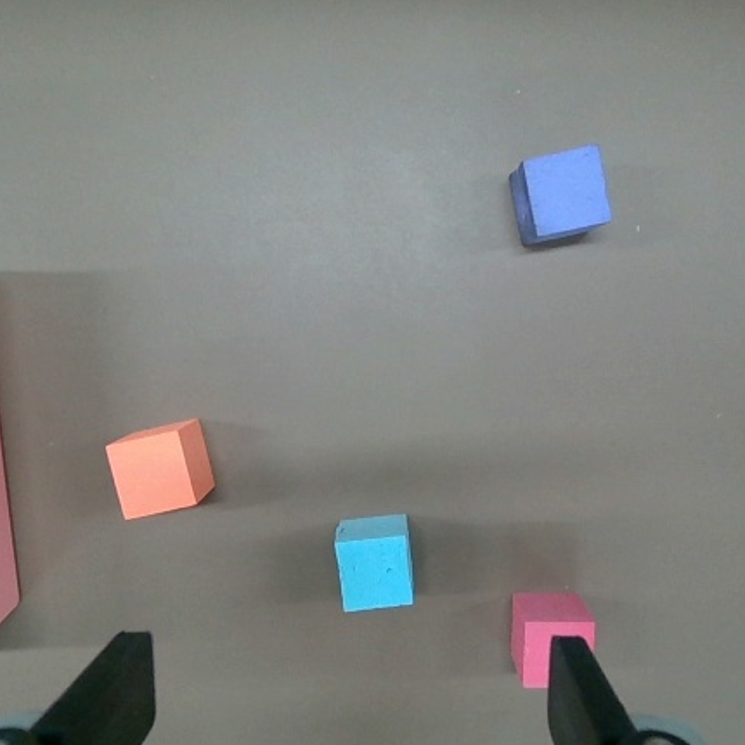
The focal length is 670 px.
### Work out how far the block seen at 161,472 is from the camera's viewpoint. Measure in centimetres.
Around 52.9cm

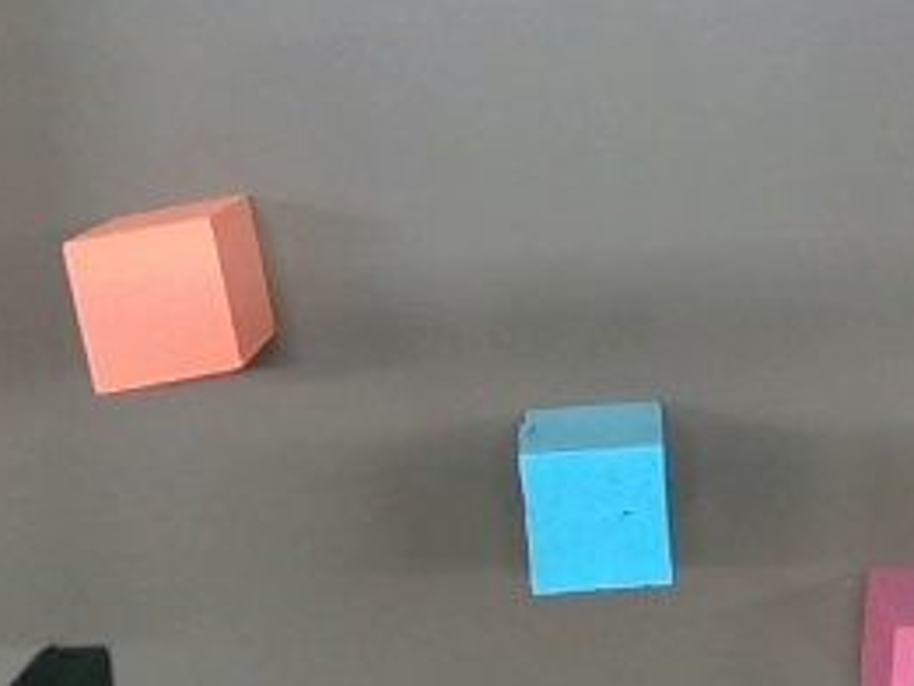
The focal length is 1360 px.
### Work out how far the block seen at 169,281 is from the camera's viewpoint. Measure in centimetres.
Around 52.8cm

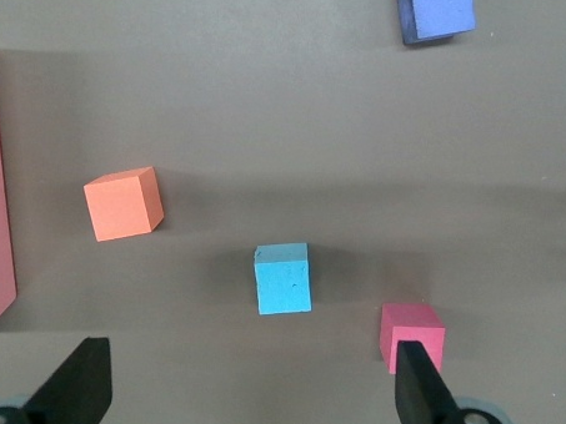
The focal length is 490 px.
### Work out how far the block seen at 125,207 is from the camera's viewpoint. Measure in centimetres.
Around 50.6cm

